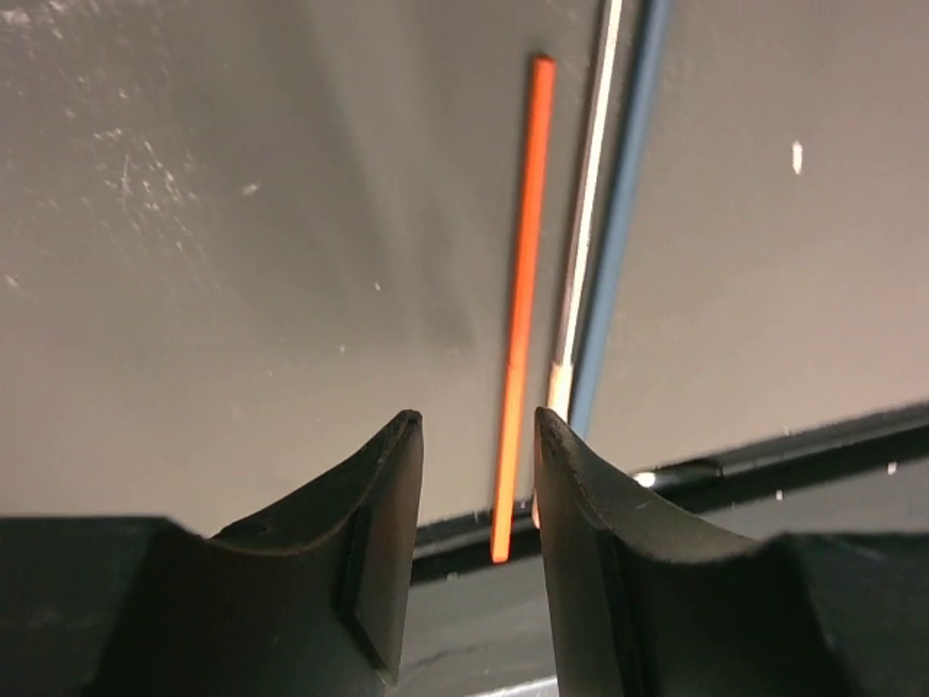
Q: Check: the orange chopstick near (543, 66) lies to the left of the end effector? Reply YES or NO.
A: NO.
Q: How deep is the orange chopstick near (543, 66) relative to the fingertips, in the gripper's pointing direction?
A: 4.7 centimeters.
